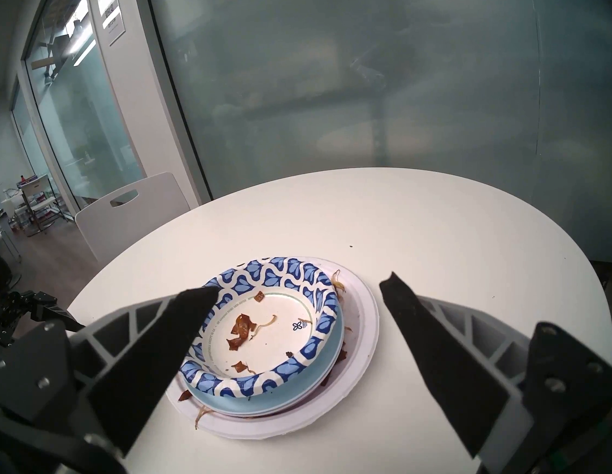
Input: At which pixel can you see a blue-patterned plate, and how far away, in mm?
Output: column 274, row 318, 319 mm
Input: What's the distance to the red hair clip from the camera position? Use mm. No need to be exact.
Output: I can't tell, because I don't see any red hair clip.
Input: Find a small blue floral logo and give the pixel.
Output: column 299, row 324
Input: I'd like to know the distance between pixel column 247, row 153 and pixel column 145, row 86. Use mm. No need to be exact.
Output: Around 638 mm, point to point.
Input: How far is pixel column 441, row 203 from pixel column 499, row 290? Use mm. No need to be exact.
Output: I'd say 247 mm.
